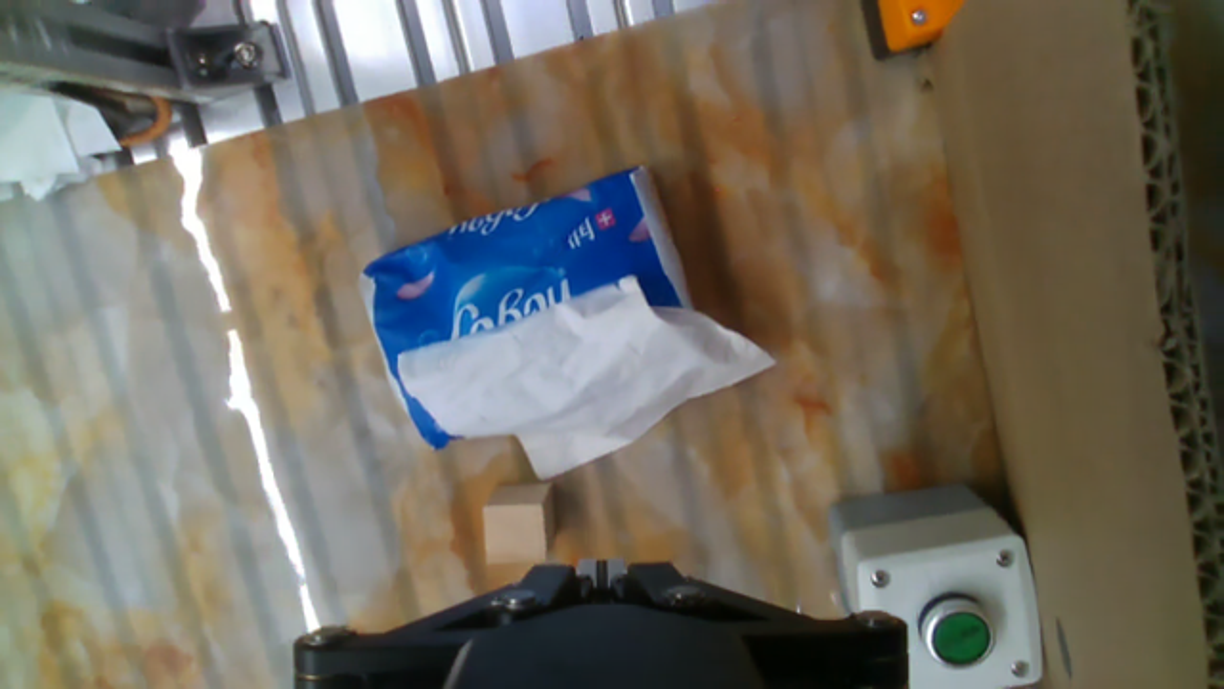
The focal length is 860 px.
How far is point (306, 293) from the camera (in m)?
0.442
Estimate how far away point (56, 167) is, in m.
0.417
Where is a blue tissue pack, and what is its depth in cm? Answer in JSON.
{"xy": [524, 257], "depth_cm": 38.7}
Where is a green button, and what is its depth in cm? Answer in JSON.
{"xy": [962, 630], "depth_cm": 36.3}
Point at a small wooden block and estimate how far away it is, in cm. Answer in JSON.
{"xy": [517, 508], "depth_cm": 42.2}
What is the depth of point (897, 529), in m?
0.398
